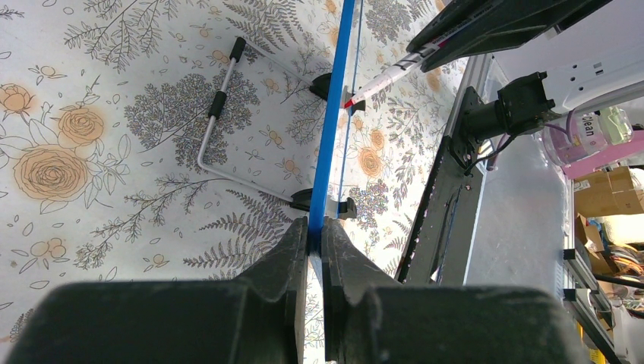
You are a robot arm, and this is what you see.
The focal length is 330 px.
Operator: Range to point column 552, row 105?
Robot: 19.2 in.
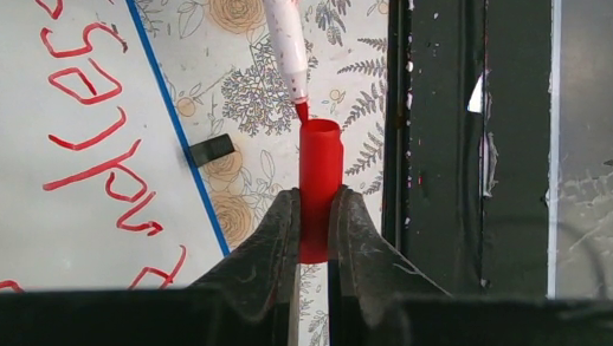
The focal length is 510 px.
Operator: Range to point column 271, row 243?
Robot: 3.9 in.
